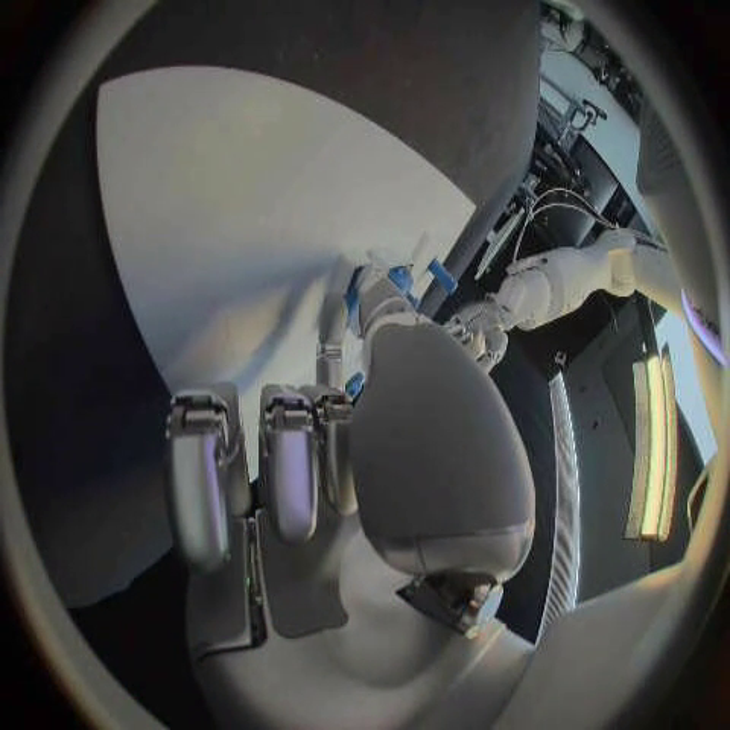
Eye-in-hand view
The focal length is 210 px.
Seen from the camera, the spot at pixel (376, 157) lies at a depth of 0.090 m.
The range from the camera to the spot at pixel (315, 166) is 0.072 m.
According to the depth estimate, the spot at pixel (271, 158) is 0.057 m from the camera.
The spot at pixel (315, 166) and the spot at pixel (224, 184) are 0.040 m apart.
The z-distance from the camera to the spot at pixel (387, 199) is 0.120 m.
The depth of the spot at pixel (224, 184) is 0.051 m.
